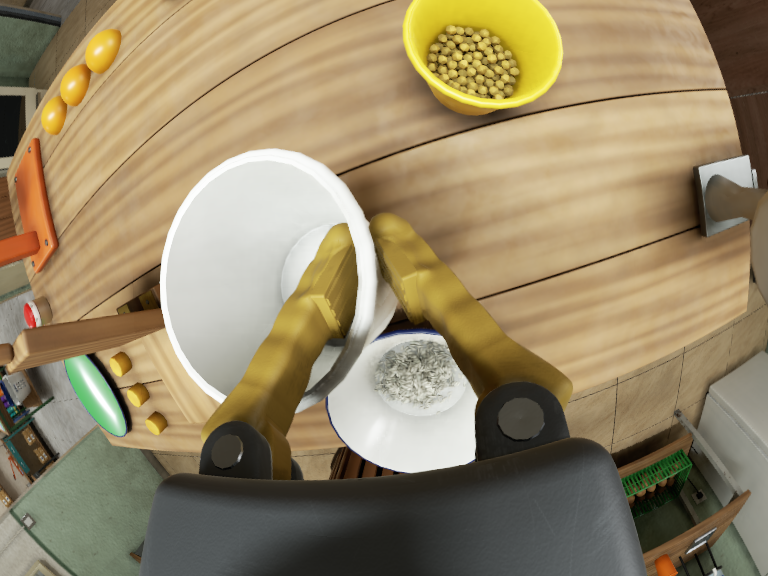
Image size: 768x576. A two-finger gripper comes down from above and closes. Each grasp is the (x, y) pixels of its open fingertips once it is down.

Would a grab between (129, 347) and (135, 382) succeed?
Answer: No

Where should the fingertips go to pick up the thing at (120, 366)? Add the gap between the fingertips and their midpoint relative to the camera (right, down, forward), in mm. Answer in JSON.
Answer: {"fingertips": [[116, 347], [133, 375]], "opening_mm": 55, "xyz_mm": [-430, 122, 397]}

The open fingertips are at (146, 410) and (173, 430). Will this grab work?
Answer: Yes

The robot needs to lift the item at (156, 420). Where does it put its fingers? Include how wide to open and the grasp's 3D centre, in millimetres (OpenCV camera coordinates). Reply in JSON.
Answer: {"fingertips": [[149, 408], [169, 431]], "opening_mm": 54, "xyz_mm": [-391, 230, 426]}

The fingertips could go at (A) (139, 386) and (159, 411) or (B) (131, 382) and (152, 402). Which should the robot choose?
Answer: B

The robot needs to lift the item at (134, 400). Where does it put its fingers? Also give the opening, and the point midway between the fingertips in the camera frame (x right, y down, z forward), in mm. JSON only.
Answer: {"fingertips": [[132, 379], [151, 404]], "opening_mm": 54, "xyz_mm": [-410, 177, 412]}

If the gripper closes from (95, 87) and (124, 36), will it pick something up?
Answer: No

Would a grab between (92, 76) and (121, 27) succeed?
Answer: Yes

